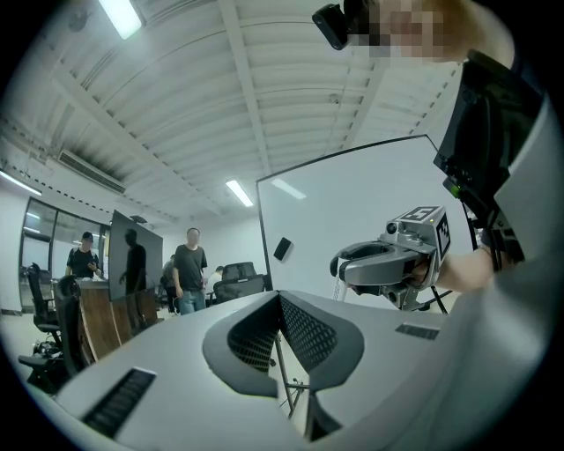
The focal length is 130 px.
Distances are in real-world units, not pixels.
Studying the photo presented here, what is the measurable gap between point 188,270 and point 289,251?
1.681 meters

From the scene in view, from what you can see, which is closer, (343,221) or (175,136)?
(343,221)

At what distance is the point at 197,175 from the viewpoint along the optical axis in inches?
91.55

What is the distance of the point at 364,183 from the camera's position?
1.986 feet

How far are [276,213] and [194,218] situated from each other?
4.255m

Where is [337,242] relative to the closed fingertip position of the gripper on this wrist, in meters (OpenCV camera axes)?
(0.262, 0.038, 0.496)

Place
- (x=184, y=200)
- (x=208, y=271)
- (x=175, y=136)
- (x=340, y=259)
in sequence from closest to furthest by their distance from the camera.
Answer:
(x=340, y=259), (x=175, y=136), (x=184, y=200), (x=208, y=271)

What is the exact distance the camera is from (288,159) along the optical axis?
2.452m

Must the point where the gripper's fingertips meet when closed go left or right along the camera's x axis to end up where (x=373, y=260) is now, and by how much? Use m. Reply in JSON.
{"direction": "right", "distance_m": 0.099}

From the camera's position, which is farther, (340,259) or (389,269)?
(340,259)

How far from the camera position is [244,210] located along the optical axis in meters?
3.939

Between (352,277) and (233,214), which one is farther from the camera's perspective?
(233,214)

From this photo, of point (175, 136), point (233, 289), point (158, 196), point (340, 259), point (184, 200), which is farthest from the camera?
point (184, 200)

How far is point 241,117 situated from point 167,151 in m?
1.296

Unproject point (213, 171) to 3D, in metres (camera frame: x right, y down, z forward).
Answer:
(-1.289, -1.013, 2.326)

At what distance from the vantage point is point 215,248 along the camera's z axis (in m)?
3.669

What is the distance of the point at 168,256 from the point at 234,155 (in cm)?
400.1

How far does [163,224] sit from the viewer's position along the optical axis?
3.807 meters

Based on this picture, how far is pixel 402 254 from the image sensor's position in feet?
0.422

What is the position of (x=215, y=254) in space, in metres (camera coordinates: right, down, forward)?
(-1.902, 0.896, 3.630)

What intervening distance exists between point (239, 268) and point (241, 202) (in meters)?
1.990

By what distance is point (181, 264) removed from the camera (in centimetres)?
155.4

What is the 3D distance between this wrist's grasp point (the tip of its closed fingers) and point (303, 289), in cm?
58.4

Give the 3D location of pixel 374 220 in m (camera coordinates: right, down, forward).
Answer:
(0.453, -0.014, 0.562)

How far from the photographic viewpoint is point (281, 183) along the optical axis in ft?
2.514

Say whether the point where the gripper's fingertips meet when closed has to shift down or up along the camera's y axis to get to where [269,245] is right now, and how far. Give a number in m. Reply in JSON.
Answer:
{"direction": "down", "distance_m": 0.066}

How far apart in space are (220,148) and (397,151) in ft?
7.237
